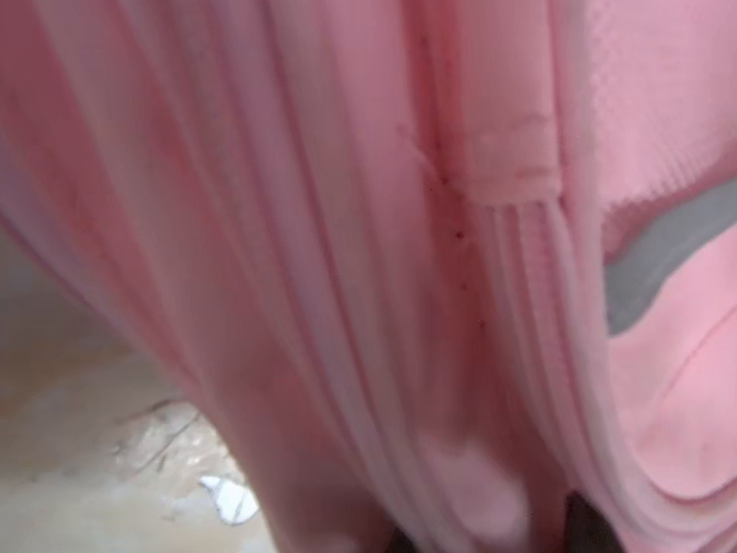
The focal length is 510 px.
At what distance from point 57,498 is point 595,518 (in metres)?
0.10

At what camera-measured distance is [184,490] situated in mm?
129

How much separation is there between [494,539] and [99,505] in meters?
0.08

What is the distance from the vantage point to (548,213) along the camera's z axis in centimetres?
6.3

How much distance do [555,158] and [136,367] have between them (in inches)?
3.65

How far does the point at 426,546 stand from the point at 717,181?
0.08 m

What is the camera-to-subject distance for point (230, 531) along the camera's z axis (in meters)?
0.14

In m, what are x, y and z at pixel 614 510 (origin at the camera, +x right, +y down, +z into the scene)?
(0.042, 0.038, 0.083)

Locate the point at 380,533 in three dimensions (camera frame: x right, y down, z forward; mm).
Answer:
(3, 36, 82)

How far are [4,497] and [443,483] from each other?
86 mm

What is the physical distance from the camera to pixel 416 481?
73 mm

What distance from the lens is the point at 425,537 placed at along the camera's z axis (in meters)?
0.07

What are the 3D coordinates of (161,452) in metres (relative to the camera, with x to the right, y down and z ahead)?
(-0.041, 0.034, 0.124)

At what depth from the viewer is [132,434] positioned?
12.1cm

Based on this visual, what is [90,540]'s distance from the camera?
12.4cm

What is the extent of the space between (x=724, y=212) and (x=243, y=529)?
0.13m

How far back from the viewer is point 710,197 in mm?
85

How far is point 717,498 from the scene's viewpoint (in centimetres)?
10.6
